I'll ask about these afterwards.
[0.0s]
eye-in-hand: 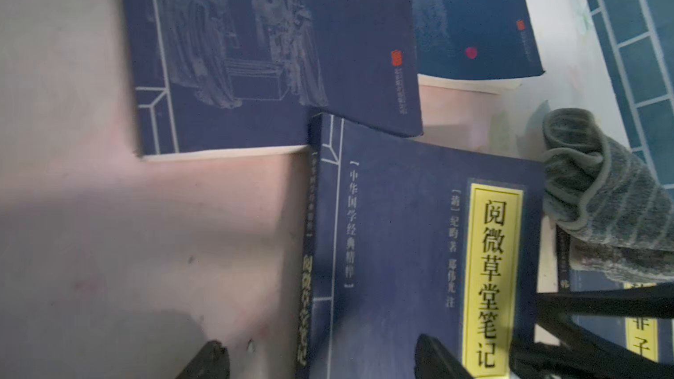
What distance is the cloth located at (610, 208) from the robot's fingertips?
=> Something like 24.4 cm.
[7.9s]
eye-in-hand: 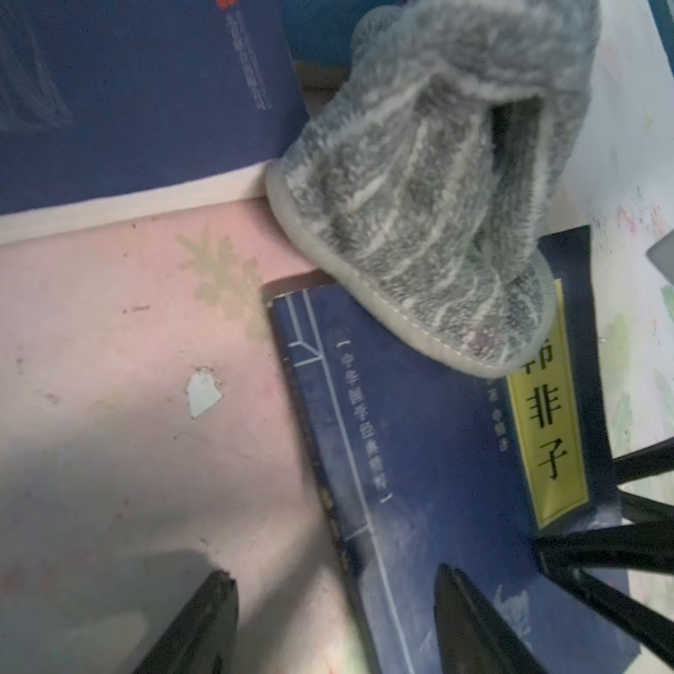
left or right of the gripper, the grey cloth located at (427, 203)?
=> Going by the photo, right.
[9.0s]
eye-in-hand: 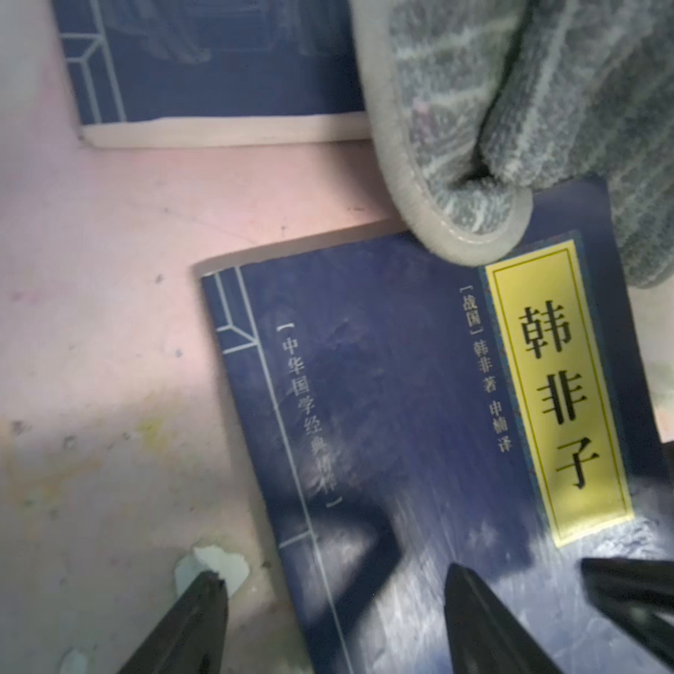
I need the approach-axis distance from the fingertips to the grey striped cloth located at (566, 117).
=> The grey striped cloth located at (566, 117): 5.0 cm.
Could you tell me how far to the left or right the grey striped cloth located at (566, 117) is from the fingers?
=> Around 5.9 cm right.
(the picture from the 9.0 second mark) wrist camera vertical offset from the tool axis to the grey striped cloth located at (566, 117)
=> Moving 9.6 cm up aligns it.
